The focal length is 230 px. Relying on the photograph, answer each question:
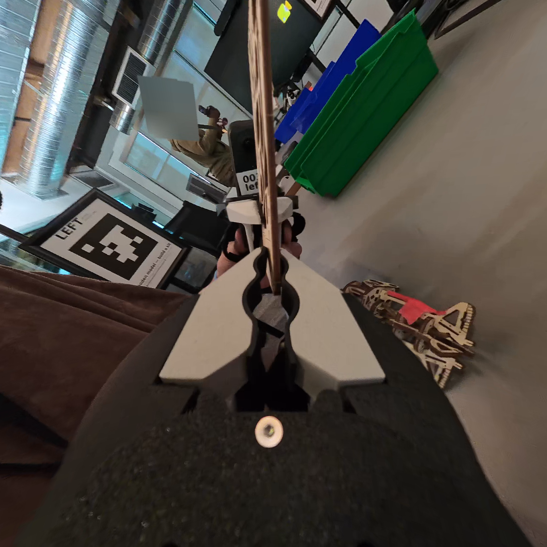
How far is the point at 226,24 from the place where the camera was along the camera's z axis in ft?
9.21

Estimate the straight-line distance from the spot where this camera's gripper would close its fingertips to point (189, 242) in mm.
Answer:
1332

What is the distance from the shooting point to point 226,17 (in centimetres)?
277.1

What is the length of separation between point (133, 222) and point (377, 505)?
0.80m

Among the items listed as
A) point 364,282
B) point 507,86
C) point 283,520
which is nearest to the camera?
point 283,520

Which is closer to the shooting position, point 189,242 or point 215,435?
point 215,435

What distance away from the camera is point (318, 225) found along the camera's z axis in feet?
1.59

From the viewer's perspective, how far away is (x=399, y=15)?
2.092 feet

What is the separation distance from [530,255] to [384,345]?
0.571 ft

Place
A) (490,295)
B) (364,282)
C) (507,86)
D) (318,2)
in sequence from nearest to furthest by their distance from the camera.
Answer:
(490,295) < (364,282) < (507,86) < (318,2)

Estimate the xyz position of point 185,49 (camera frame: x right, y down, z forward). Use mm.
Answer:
(-1516, -3859, 3958)

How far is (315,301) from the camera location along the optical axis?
9.1cm

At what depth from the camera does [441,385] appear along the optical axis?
0.16 meters

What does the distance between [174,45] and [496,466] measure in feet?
19.03

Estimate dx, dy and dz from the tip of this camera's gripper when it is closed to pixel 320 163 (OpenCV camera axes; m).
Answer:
(0.090, -0.195, 0.287)

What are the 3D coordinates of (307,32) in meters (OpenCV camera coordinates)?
(0.426, -3.024, 2.874)

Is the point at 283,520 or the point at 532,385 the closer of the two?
the point at 283,520

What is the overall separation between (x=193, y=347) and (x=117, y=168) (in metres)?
5.79

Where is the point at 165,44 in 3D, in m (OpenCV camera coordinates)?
(-1.653, -3.490, 3.499)

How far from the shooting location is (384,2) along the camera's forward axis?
3.51m

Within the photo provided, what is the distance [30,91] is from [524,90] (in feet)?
14.18

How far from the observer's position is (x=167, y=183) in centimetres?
499.2

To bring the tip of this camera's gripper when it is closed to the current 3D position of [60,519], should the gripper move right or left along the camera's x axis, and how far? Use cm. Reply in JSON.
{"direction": "left", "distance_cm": 3.6}

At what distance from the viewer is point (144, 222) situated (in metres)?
0.71

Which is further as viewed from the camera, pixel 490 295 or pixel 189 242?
pixel 189 242

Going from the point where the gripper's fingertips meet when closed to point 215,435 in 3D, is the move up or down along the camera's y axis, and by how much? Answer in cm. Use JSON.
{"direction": "down", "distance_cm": 5.0}

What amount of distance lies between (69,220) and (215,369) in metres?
0.75
